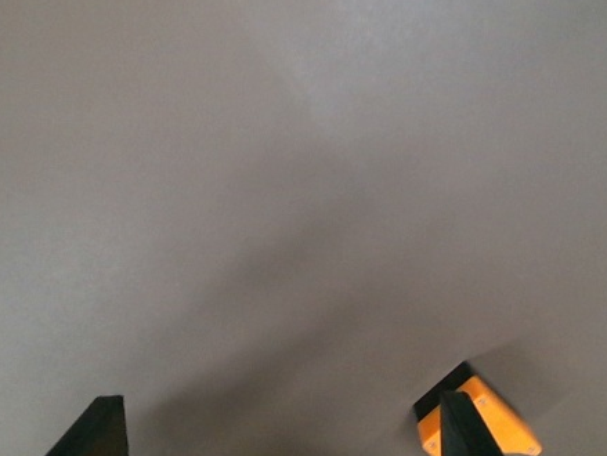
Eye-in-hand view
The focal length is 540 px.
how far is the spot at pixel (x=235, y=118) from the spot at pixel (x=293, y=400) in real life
Roughly 27.7 centimeters
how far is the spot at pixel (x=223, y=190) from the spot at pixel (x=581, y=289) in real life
Roughly 34.2 centimeters
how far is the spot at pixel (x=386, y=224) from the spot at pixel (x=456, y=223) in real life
Roughly 6.4 centimeters
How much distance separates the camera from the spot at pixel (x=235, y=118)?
Roughly 46.8 centimeters
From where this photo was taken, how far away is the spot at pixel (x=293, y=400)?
Roughly 53.1 centimeters
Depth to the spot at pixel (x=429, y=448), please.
Roughly 47.1 centimeters
